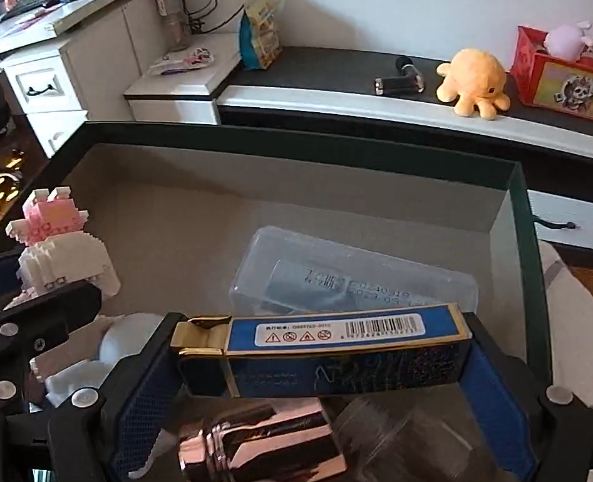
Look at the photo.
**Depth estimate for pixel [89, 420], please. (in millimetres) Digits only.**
67

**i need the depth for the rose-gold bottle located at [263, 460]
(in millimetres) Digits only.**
111

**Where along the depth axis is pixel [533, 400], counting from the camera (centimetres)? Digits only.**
6.7

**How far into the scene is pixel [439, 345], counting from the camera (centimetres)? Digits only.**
9.2

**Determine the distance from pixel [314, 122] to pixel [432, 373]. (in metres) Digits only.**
0.880

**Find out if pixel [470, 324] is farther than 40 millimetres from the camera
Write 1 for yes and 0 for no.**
1

